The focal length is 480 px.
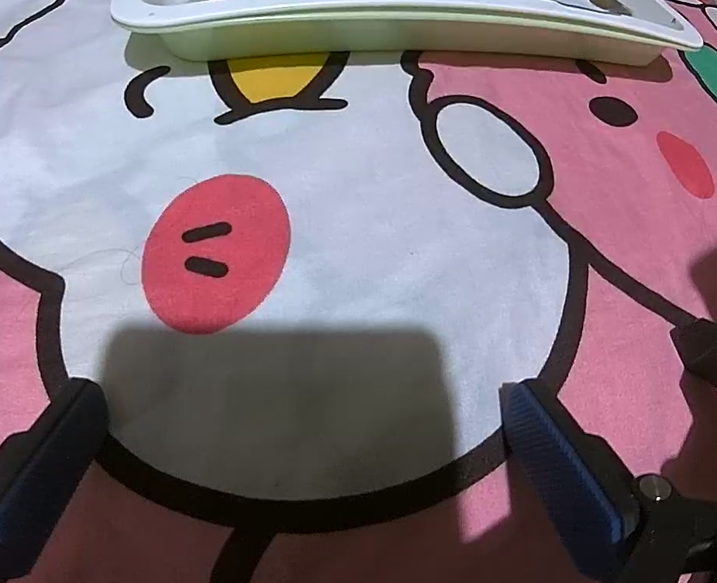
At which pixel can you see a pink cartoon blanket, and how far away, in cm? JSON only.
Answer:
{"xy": [234, 176], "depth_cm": 15.2}

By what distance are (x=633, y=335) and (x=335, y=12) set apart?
6.06 inches

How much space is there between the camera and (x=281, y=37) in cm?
17.5

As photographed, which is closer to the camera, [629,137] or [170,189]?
[170,189]

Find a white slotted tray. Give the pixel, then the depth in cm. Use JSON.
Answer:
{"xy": [390, 18], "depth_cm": 17.1}

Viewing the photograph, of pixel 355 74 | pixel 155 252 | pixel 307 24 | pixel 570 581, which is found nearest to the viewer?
pixel 570 581

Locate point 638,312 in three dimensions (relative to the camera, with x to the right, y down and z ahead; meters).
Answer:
(0.093, 0.009, 0.139)

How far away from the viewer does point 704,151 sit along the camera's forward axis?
0.193 metres

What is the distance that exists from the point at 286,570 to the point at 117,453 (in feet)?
0.162

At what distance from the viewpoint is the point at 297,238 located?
0.141 metres

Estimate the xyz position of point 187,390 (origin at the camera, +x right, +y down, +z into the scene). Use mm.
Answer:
(-43, 26, 114)

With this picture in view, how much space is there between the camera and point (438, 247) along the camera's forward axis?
144 millimetres

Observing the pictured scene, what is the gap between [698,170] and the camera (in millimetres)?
183

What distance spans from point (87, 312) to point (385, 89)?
0.462ft

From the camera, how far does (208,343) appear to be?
0.399ft

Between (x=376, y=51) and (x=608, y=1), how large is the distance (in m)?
0.152

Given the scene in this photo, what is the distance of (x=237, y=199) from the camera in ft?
0.483

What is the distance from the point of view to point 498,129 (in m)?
0.178

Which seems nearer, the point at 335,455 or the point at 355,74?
the point at 335,455
